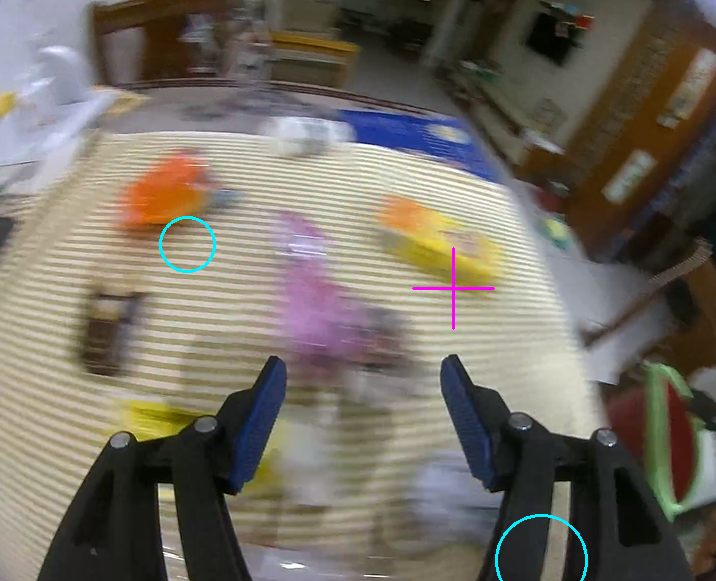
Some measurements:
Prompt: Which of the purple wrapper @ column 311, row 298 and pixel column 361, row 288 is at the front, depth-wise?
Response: purple wrapper @ column 311, row 298

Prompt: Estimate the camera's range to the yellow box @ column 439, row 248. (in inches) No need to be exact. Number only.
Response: 12

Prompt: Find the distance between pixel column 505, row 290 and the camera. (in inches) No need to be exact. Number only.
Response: 14

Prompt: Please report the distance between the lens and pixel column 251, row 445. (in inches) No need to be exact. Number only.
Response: 3

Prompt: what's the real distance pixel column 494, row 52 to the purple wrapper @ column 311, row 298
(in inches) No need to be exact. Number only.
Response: 165

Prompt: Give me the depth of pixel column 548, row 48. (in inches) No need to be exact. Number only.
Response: 75

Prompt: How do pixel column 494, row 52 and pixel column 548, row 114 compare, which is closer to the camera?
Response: pixel column 548, row 114

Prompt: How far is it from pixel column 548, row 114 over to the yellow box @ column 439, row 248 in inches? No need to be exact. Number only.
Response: 118

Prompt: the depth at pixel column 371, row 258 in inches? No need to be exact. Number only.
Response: 12

